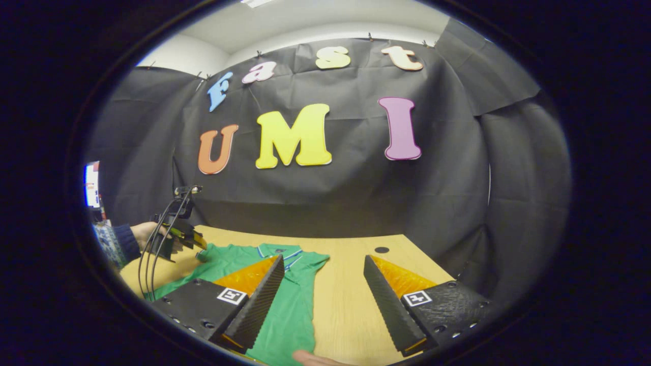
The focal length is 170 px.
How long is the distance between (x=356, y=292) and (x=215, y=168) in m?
0.88

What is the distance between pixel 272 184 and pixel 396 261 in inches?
22.76

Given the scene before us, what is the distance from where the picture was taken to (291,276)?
376 mm

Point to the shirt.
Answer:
(287, 310)

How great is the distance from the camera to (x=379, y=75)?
1.998 ft

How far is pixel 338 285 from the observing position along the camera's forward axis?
13.78 inches

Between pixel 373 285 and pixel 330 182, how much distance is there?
0.53 metres

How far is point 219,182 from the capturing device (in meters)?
0.71

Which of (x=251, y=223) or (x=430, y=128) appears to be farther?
(x=251, y=223)

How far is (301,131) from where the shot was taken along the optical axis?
0.66m

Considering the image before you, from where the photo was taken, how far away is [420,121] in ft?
1.82

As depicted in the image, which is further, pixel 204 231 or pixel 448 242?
pixel 204 231

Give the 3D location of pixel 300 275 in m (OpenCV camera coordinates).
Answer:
(-0.071, 0.275, 0.386)

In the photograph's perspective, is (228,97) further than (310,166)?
Yes

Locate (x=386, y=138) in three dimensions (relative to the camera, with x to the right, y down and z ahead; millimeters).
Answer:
(232, -218, 578)

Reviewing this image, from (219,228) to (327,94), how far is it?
966mm

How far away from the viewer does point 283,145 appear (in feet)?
2.19

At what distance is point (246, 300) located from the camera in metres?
0.06
